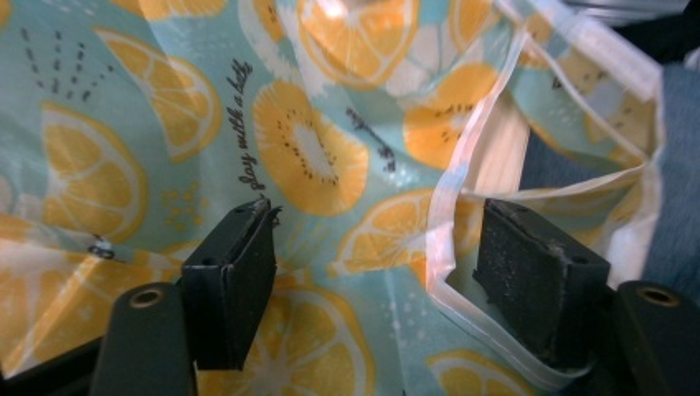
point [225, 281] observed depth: 68 mm.
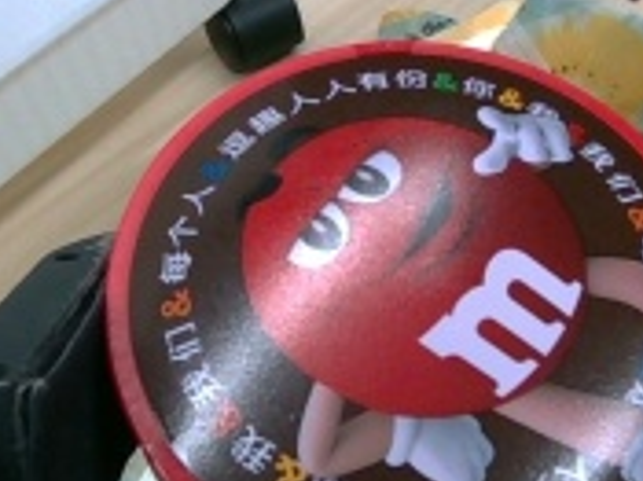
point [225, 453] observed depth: 73 mm.
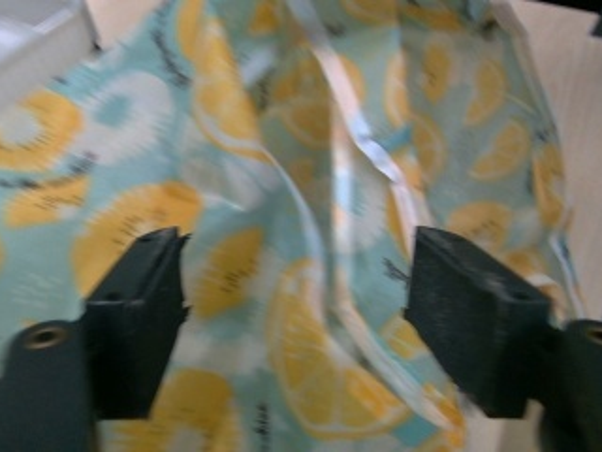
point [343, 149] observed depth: 154 mm.
